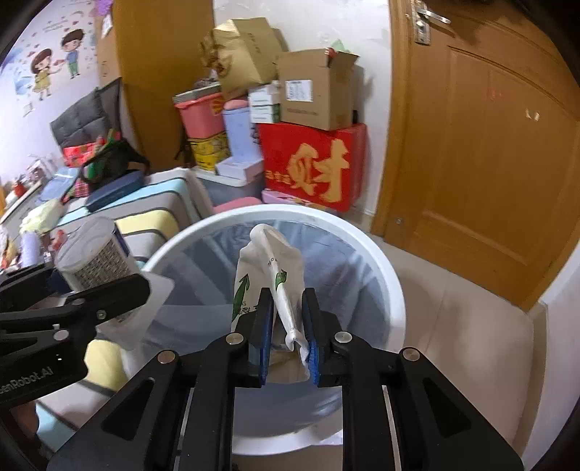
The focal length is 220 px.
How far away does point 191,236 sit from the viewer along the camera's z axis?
228 millimetres

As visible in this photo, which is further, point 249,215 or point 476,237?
point 476,237

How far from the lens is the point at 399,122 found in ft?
1.874

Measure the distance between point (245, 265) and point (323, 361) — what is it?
8.8 centimetres

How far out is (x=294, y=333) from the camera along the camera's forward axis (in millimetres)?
85

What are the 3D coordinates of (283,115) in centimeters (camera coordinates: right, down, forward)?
(-0.3, -44.8, 70.3)

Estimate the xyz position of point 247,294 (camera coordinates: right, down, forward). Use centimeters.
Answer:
(-2.2, 3.2, 13.1)

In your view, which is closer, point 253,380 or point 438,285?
point 253,380

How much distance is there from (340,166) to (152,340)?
69.7cm

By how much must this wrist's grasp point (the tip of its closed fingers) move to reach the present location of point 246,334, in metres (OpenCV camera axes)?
(-0.016, 0.000, -0.048)

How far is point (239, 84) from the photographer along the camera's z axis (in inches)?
26.03

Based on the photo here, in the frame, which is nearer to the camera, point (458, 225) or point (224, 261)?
point (224, 261)

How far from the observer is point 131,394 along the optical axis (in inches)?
1.71

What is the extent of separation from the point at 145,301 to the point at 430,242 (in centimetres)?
90.1

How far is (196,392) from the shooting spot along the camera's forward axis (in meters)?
0.050

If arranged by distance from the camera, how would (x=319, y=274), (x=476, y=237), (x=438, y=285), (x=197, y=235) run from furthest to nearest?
(x=438, y=285) → (x=476, y=237) → (x=319, y=274) → (x=197, y=235)

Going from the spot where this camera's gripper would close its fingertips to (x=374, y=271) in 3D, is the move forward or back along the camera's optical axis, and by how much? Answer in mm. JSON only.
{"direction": "forward", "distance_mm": 53}

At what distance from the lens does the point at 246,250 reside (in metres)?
0.144

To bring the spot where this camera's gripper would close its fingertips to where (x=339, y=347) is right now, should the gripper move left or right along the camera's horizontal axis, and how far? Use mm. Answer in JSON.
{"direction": "right", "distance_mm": 18}

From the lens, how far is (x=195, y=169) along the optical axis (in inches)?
41.65

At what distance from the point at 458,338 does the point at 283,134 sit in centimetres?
94.9

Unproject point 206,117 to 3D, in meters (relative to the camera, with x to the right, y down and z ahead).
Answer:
(-0.343, -0.543, 0.832)

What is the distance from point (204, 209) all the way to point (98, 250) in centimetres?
35.7

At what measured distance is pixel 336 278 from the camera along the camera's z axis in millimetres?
238

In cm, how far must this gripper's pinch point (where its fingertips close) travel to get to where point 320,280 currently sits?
13.5

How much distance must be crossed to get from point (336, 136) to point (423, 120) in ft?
0.961

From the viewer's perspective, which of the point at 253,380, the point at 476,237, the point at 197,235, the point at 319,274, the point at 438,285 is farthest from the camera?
the point at 438,285
